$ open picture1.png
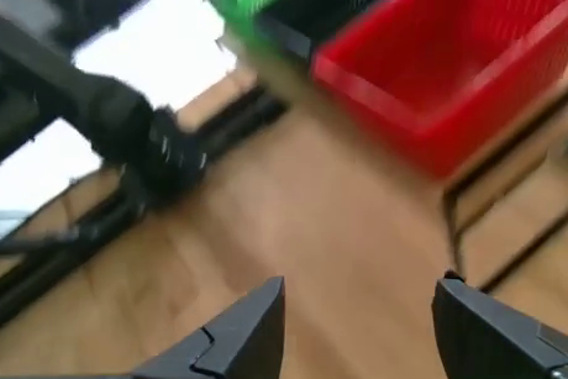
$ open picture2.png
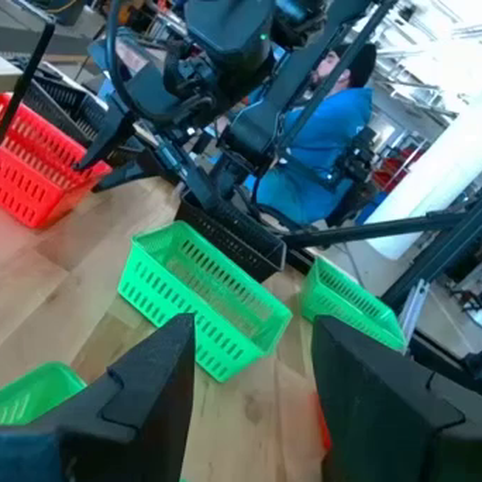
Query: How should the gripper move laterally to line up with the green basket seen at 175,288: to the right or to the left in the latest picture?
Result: Left.
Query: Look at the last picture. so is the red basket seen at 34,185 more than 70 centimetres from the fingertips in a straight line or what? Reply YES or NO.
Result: NO.
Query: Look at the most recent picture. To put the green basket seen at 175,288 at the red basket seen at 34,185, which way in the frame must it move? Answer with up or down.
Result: Up.
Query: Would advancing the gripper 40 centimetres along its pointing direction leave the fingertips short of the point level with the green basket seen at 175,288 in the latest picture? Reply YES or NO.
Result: NO.
